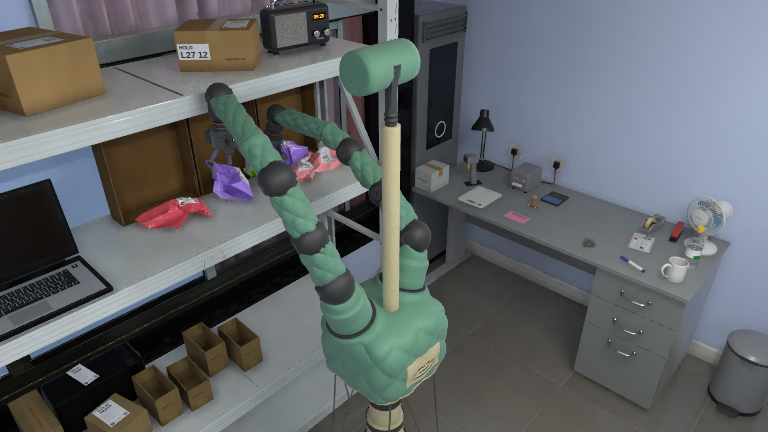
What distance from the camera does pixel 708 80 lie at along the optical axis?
2.61 meters

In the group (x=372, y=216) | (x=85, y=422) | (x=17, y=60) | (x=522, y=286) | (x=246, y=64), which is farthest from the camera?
(x=522, y=286)

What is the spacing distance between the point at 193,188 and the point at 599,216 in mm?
2110

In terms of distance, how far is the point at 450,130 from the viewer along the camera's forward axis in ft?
11.55

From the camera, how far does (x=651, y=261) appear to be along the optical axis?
2.66m

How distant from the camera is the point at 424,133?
3334mm

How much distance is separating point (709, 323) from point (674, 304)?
2.504 feet

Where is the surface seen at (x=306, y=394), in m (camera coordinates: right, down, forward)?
(-0.384, 0.885, 2.754)

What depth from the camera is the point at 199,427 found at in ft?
7.00

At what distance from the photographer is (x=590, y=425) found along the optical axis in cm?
274.5

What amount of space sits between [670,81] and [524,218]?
97.5cm

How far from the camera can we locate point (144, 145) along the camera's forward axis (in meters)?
2.03

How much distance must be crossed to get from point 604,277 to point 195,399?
191.9 cm

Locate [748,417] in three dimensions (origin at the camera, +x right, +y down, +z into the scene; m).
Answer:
(1.828, 1.011, 2.784)

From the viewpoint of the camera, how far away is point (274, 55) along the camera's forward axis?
6.595 feet

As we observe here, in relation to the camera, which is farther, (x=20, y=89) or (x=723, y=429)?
(x=723, y=429)

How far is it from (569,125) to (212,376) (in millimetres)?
2305

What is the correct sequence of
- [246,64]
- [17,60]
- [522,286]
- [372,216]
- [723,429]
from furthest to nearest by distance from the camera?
[522,286] > [372,216] > [723,429] > [246,64] > [17,60]

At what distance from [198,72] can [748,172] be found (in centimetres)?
249.0

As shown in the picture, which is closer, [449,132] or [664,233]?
[664,233]

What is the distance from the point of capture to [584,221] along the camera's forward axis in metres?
2.99

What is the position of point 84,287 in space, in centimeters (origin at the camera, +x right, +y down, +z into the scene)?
(-88.6, 21.1, 164.1)

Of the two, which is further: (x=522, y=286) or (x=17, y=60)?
(x=522, y=286)
